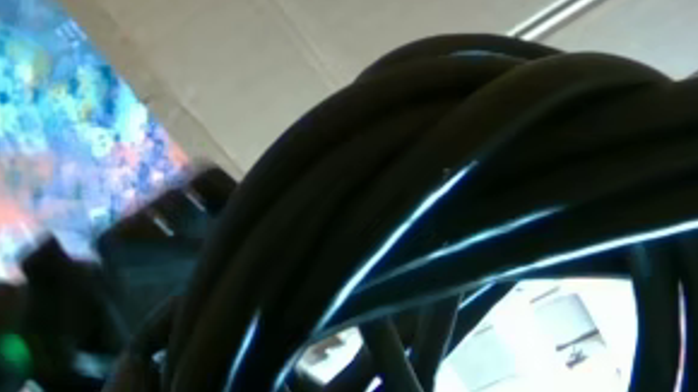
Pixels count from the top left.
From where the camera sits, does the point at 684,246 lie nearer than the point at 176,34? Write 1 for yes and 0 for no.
1
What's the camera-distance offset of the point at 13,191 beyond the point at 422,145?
37.9 inches
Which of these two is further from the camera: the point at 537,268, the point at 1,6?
the point at 1,6
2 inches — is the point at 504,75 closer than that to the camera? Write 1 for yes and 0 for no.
0
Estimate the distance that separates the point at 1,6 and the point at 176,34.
9.3 inches
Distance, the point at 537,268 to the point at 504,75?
0.9 inches
